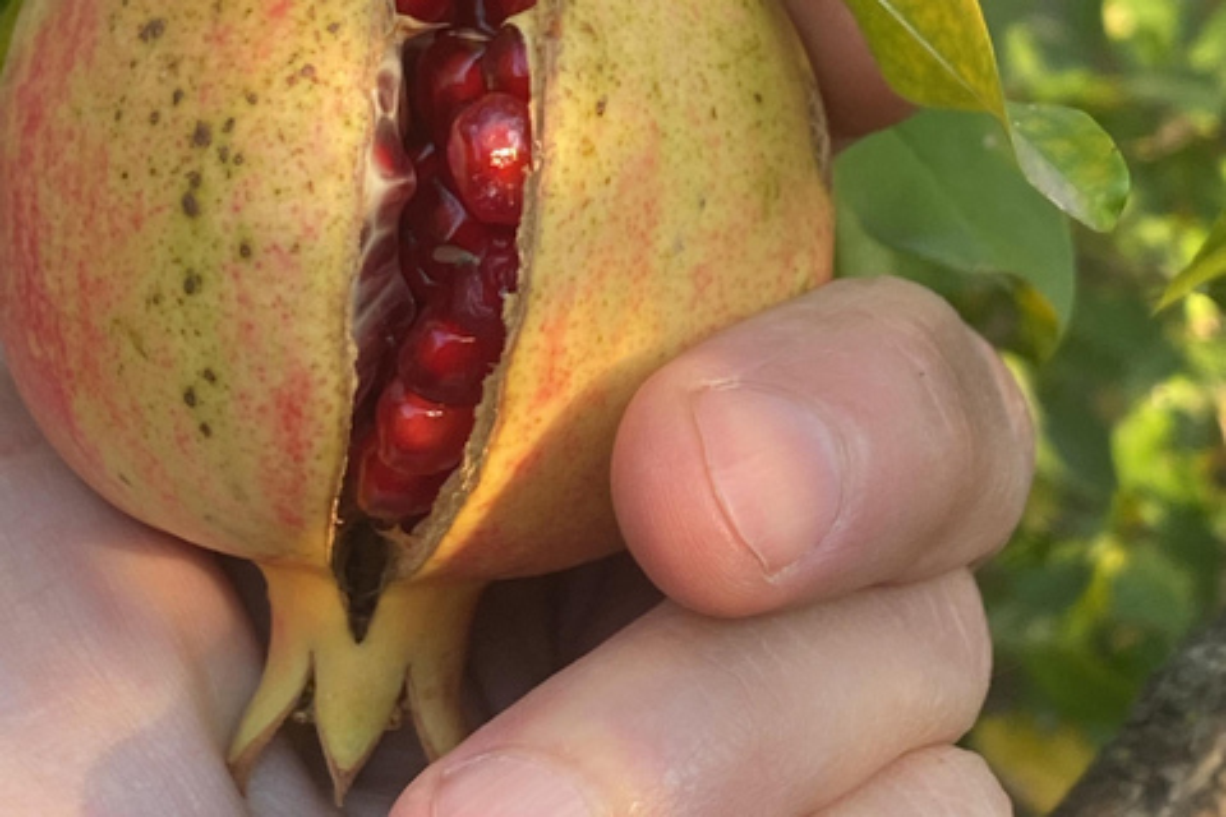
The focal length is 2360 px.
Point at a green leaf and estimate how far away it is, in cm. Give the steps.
Pixel: (959, 205)
Edge pixels: (856, 144), (1074, 279)
Size in pixels = √((1074 - 856)² + (279 - 144)²) = 256 px
Actual size ≈ 2.4 cm
Distance = focal length · actual size / size in pixels = 2360 · 2.4 / 256 = 22.1 cm
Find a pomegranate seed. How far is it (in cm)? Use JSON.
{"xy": [491, 157], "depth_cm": 16.2}
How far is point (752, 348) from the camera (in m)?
0.17
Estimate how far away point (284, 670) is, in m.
0.18
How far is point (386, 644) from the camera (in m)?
0.18
